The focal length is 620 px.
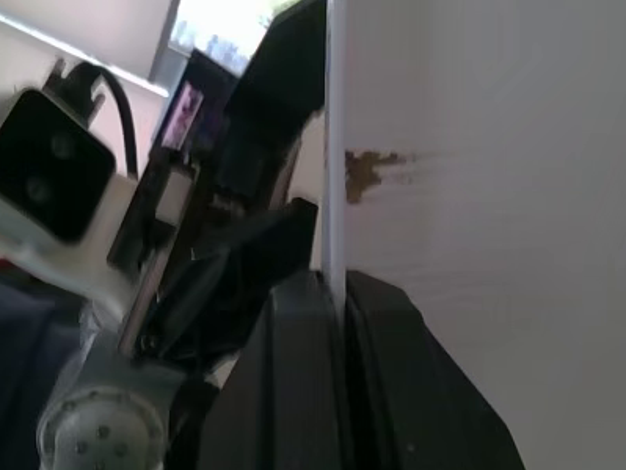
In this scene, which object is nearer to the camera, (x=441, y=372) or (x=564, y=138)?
(x=441, y=372)

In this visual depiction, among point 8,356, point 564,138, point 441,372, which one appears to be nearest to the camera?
point 441,372

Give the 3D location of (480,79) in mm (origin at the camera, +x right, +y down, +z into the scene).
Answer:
(37, -35, 139)

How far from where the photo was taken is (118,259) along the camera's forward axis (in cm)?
19.5

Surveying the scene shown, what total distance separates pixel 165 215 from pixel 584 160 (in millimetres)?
121

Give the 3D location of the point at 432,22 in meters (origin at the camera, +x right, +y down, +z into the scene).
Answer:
(0.027, -0.048, 0.141)

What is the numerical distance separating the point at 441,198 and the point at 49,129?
0.123 m

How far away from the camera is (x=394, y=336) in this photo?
0.076 m

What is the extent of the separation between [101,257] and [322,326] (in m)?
0.138

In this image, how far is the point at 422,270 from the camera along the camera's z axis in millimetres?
127

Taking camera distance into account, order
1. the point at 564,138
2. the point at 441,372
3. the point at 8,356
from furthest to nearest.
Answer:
the point at 8,356, the point at 564,138, the point at 441,372

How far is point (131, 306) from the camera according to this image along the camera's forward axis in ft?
0.669

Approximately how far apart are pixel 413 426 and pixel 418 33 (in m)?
0.100

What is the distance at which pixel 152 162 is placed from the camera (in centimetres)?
20.3

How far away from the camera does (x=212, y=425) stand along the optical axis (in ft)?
0.212

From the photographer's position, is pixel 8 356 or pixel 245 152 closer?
pixel 245 152

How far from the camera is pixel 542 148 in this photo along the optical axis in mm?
136

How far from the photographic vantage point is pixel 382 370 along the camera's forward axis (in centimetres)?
7.1

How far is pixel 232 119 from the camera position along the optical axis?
8.15 inches

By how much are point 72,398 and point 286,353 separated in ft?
0.711

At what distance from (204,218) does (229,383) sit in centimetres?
13.5

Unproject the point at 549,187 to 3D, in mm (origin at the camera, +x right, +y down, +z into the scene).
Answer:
(50, -10, 134)

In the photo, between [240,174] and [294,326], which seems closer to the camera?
[294,326]
